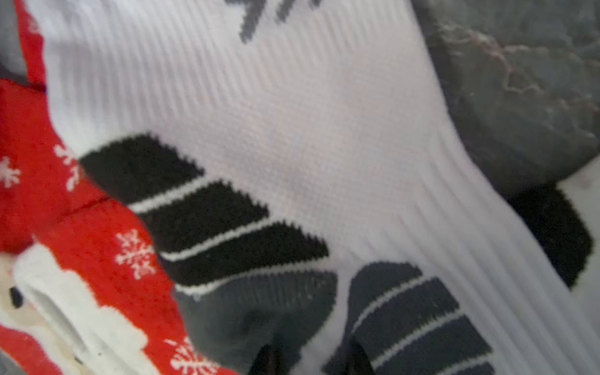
[INFO] the spot at pixel [447, 159] z distance from camera: 9 centimetres
[INFO] estimated 3D distance, the spot at pixel [126, 267] to the spot at pixel [201, 120]: 6 centimetres
[INFO] direct distance the spot at pixel [506, 309]–the spot at pixel [447, 159]: 4 centimetres
[INFO] estimated depth of the spot at pixel [126, 267]: 11 centimetres
[INFO] estimated depth of the spot at pixel [79, 359]: 14 centimetres
